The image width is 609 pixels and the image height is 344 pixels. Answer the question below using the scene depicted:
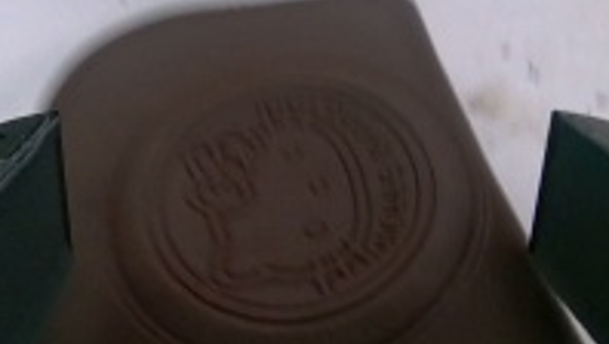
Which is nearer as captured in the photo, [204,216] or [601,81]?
[204,216]

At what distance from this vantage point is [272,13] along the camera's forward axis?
14.4 cm

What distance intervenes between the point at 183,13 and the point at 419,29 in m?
0.05

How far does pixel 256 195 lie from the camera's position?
0.11m

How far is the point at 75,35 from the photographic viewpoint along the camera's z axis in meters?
0.19

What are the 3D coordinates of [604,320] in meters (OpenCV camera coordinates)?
(0.037, 0.019, 0.088)

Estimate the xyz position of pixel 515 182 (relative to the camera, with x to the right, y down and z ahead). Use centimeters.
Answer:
(4.4, 0.2, 14.7)

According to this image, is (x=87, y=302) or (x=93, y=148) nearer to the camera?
(x=87, y=302)

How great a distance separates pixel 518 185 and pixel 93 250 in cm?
8.9

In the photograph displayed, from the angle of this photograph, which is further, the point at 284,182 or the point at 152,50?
the point at 152,50

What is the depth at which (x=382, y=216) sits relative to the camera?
111 millimetres

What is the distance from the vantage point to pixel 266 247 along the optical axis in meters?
0.11

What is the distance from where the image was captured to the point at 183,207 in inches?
4.48

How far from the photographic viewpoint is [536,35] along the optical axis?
0.17 meters

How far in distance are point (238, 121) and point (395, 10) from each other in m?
0.04

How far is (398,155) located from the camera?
118 millimetres
